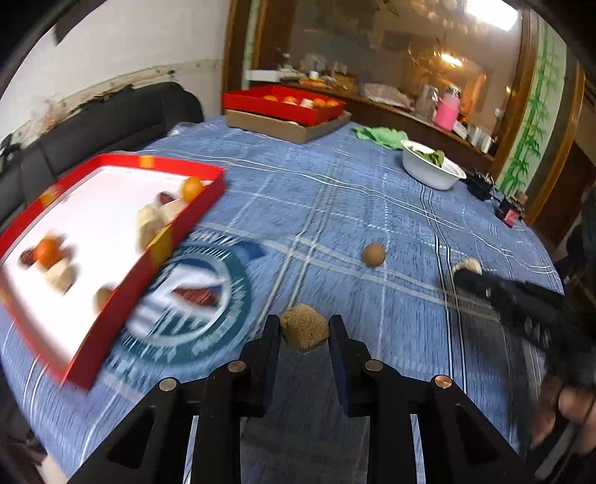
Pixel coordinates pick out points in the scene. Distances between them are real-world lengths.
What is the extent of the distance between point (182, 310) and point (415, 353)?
0.580 feet

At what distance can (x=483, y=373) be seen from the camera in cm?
13.6

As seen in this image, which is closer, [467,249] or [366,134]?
[467,249]

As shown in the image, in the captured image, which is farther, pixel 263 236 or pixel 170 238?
pixel 263 236

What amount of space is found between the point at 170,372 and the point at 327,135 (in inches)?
20.87

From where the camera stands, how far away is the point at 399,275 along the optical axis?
0.664 ft

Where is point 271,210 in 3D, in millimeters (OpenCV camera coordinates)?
(-30, -58, 242)

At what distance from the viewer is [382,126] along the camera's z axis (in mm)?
717

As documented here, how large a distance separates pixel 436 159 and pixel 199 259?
1.490 ft

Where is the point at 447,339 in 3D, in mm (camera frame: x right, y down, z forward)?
(127, 65, 160)

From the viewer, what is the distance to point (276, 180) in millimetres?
287

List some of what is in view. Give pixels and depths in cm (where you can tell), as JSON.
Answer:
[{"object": "round brown fruit", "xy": [373, 254], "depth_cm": 19.4}, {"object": "white floor", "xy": [112, 282], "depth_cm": 14.2}, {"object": "dark sofa", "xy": [112, 118]}]

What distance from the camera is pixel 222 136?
39.1 cm

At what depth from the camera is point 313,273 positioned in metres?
0.190

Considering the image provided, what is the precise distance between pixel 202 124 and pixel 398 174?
0.444 metres

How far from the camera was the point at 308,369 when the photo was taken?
0.135 metres

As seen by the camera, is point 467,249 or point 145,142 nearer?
point 467,249

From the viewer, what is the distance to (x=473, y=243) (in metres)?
0.266
